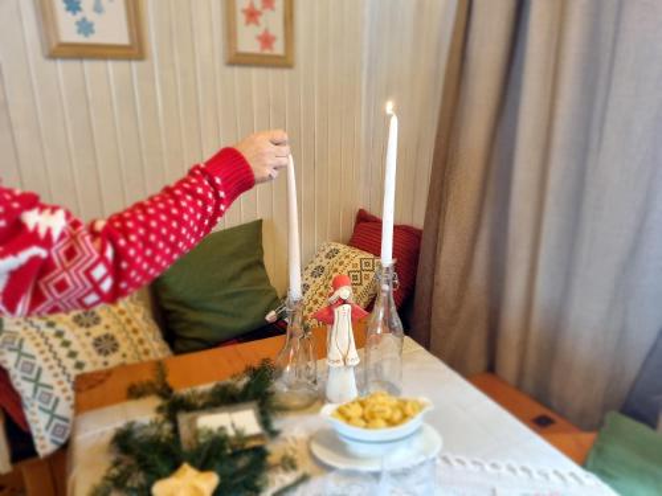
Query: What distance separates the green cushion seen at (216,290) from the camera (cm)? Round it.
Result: 182 centimeters
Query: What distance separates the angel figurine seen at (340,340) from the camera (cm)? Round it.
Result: 104 centimeters
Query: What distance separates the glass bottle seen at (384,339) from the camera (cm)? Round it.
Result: 111 centimeters
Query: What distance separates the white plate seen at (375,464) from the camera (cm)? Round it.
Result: 92 centimeters
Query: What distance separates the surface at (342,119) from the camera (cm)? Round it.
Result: 210 centimeters
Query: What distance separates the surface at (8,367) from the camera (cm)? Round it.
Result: 138 centimeters
